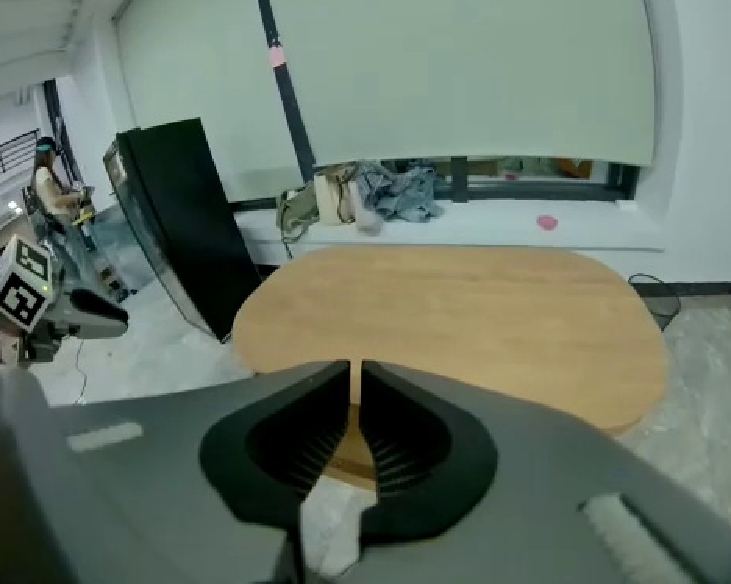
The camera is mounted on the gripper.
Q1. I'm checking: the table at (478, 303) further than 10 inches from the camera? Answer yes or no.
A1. Yes.

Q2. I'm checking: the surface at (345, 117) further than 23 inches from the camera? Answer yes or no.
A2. Yes.

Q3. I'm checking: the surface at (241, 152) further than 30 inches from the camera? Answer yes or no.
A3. Yes.

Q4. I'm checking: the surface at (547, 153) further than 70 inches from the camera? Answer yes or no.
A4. No.

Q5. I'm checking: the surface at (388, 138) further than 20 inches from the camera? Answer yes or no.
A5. Yes.

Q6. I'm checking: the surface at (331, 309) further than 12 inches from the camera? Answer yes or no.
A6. Yes.

